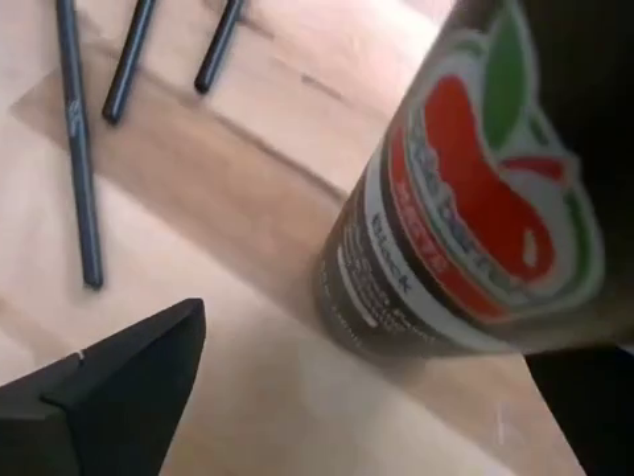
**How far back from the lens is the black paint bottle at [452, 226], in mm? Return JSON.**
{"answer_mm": 60}

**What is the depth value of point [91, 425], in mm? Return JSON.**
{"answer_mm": 63}

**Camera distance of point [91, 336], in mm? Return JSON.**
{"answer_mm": 128}

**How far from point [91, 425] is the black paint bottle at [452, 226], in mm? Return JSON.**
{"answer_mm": 60}

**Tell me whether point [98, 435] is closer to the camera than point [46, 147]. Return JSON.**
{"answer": true}

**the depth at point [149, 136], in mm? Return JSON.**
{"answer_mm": 151}

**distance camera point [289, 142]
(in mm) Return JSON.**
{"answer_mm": 158}

